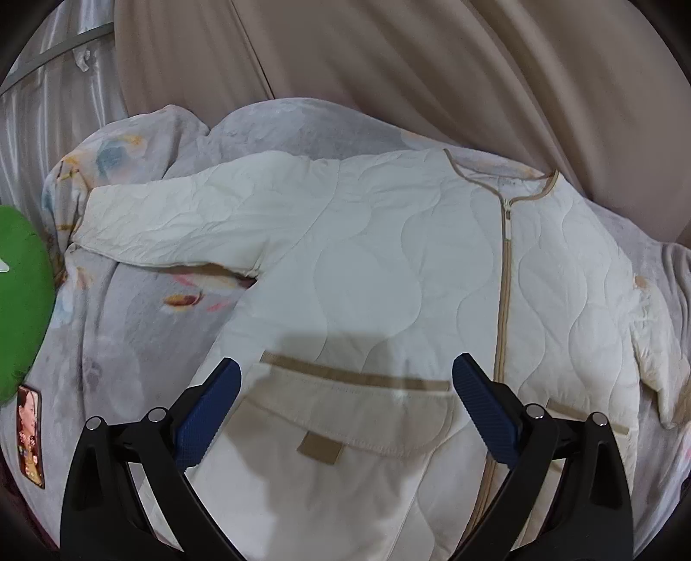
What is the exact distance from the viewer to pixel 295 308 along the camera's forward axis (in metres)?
0.255

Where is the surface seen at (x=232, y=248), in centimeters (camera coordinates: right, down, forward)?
(-13.7, -4.0, 30.3)

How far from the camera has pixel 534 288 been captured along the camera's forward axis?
0.851 ft

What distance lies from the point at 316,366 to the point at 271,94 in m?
0.509

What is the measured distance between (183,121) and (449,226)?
578 millimetres

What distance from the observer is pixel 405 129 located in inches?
16.70

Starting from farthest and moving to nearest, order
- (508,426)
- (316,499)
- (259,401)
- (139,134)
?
(139,134) → (259,401) → (316,499) → (508,426)

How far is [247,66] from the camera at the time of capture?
1.215 ft

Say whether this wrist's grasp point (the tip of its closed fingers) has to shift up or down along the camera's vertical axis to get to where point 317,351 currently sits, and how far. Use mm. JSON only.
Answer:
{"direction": "down", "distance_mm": 27}

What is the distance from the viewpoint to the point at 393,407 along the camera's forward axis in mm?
197

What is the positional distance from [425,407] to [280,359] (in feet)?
0.430

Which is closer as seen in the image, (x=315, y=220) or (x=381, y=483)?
(x=381, y=483)

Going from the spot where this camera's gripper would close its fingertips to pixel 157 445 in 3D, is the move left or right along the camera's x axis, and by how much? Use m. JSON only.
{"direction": "left", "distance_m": 0.051}

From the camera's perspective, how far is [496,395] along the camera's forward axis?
7.4 centimetres

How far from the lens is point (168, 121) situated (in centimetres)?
40.3

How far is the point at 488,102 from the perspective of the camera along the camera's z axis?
31.6 centimetres

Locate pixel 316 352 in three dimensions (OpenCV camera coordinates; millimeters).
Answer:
(-25, 62, 227)

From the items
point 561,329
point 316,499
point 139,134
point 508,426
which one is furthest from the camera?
point 139,134

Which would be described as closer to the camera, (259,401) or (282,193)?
(259,401)

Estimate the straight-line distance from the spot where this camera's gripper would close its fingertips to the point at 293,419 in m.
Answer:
0.104

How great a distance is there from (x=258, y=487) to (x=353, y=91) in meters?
0.562

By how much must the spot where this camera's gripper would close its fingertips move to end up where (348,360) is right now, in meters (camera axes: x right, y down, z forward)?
(0.003, 0.033, 0.093)

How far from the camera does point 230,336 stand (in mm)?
234

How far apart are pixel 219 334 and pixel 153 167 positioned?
1.370 ft

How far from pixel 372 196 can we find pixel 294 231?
0.113 metres

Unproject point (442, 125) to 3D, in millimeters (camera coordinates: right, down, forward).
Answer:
(174, -281, 397)

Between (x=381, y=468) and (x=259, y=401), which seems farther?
(x=259, y=401)
